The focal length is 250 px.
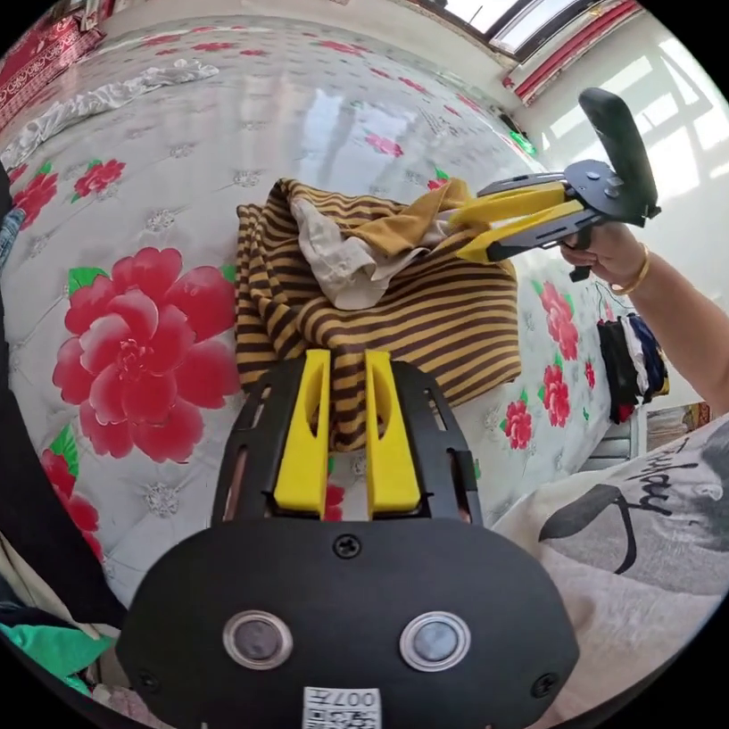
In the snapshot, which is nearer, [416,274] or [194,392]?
[194,392]

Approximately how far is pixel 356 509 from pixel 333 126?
0.562m

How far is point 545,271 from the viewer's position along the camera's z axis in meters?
0.509

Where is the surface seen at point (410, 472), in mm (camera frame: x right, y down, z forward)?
(14, 32, 70)

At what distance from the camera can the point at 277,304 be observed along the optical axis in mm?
172

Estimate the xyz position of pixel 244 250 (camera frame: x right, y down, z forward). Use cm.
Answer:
(-10.3, -9.8, 18.7)

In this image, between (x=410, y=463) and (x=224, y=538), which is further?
(x=410, y=463)

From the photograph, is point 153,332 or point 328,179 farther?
point 328,179

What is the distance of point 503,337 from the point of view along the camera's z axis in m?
0.244

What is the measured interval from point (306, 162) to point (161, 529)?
44.9cm

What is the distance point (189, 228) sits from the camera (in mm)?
193

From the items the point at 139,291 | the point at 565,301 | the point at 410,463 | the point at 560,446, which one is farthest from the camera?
the point at 565,301

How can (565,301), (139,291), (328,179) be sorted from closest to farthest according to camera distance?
1. (139,291)
2. (328,179)
3. (565,301)

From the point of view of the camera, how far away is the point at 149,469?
5.73 inches

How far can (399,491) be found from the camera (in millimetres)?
65

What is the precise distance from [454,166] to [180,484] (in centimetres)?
71.6

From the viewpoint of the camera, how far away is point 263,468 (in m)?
0.067

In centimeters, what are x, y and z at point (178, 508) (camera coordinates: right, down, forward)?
(-15.0, 12.0, 14.9)

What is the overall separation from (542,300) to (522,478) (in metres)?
0.375

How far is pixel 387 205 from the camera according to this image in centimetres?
23.5

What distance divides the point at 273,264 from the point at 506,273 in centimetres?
24.5

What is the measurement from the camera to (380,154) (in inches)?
13.31

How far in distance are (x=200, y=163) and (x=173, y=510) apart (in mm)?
382
